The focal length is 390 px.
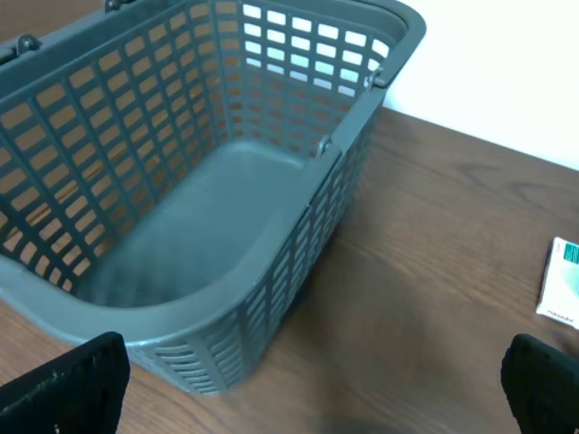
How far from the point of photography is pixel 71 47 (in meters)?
0.369

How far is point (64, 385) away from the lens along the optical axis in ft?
0.254

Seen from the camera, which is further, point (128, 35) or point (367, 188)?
point (367, 188)

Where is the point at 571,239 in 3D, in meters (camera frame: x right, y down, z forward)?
(0.415, 0.033, 0.548)

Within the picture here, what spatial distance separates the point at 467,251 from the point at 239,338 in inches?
15.30

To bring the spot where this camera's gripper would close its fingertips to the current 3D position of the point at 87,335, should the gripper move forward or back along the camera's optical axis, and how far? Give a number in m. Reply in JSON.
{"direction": "forward", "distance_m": 0.079}

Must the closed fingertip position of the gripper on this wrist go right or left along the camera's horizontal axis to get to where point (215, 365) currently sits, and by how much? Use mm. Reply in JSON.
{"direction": "left", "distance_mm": 59}

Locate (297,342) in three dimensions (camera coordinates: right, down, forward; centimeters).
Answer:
(1.0, 14.8, 46.0)

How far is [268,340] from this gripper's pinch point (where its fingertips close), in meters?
0.341

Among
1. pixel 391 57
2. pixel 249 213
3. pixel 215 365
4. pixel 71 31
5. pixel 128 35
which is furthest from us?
pixel 249 213

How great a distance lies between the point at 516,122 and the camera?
64.6cm

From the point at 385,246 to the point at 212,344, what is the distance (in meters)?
0.353

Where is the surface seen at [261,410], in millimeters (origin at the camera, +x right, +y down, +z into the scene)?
(-29, 204, 414)

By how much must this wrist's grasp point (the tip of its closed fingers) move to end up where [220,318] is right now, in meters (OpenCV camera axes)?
(-0.037, 0.013, 0.089)

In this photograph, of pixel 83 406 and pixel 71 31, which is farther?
pixel 71 31

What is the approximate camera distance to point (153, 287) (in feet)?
1.563

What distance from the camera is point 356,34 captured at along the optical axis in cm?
45.3

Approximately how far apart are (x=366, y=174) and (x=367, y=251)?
0.508 ft

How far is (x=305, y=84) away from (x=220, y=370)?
37.0cm

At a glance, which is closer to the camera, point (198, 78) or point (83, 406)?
point (83, 406)

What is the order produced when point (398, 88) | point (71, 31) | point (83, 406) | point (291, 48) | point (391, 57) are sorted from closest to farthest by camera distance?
point (83, 406), point (391, 57), point (71, 31), point (291, 48), point (398, 88)

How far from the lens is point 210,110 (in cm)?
58.0

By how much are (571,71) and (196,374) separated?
2.125ft

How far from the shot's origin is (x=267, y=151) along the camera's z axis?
624mm

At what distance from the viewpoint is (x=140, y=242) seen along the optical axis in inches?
20.26

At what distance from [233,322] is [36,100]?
275mm

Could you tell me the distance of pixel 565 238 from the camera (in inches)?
21.66
